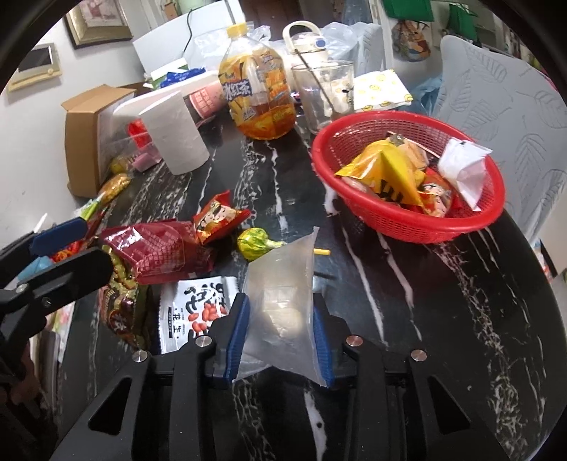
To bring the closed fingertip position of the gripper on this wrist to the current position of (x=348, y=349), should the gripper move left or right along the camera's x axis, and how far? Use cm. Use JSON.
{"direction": "right", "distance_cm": 2.5}

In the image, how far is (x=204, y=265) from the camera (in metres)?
0.18

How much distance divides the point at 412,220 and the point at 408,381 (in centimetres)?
8.5

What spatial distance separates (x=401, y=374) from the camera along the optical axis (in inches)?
2.34

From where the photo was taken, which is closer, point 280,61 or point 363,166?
point 363,166

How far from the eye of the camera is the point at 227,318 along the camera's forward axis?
0.300ft

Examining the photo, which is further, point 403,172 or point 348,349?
point 403,172

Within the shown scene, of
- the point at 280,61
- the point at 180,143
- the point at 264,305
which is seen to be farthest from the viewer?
the point at 180,143

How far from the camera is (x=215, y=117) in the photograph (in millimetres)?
476

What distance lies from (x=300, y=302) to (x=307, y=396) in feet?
0.23

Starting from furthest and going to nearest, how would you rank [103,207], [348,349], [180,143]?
[103,207], [180,143], [348,349]

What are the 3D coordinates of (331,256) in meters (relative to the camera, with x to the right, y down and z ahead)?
(0.042, 0.012, 0.172)

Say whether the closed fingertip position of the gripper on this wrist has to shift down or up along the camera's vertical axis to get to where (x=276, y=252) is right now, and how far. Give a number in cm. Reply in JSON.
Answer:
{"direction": "up", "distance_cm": 3.0}

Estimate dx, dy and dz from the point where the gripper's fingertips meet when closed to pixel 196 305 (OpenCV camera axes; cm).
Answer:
(-5.9, 0.8, 1.3)

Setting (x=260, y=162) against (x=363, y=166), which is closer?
(x=363, y=166)

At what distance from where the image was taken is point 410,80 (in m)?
1.22

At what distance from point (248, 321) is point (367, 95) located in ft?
1.29

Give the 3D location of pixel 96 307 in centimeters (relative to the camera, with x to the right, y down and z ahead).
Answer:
(-23.7, 8.4, 20.0)

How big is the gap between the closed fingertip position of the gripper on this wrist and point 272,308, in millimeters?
26

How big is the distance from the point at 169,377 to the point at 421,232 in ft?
0.52

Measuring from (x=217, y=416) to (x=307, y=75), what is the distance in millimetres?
355

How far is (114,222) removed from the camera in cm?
30.7

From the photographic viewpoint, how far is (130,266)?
16.5cm

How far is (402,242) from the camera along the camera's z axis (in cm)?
16.3

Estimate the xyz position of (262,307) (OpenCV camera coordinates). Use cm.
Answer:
(-0.9, 3.3, 10.6)

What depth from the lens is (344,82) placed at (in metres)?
0.21

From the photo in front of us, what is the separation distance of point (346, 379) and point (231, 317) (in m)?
0.06
